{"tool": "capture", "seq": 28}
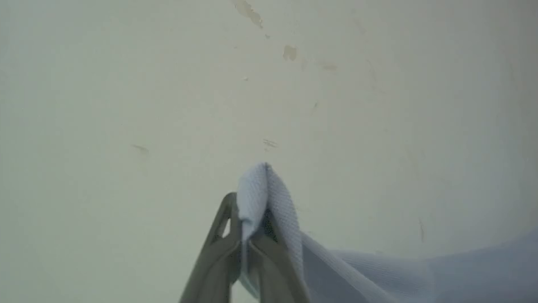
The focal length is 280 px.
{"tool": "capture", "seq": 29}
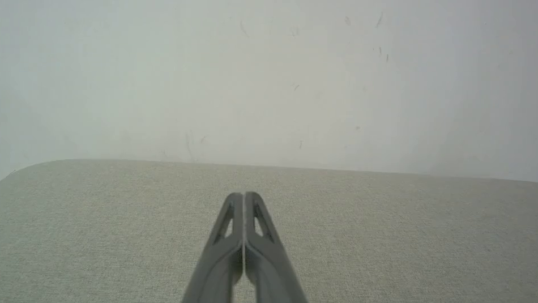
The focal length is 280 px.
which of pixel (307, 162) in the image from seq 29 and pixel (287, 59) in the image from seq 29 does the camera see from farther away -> pixel (307, 162) in the image from seq 29
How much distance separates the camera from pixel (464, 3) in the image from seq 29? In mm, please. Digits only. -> 557
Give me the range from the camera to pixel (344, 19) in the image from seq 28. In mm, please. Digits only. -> 335
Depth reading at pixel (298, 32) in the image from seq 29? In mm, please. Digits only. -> 552
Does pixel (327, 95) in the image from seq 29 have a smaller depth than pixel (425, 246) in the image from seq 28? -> no
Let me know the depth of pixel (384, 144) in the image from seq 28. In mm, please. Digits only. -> 292
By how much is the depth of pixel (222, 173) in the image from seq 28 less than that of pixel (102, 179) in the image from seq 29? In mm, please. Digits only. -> 142
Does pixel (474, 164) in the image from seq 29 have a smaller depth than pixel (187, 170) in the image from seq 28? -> no
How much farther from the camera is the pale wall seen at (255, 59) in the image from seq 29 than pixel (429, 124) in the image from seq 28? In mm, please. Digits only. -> 258
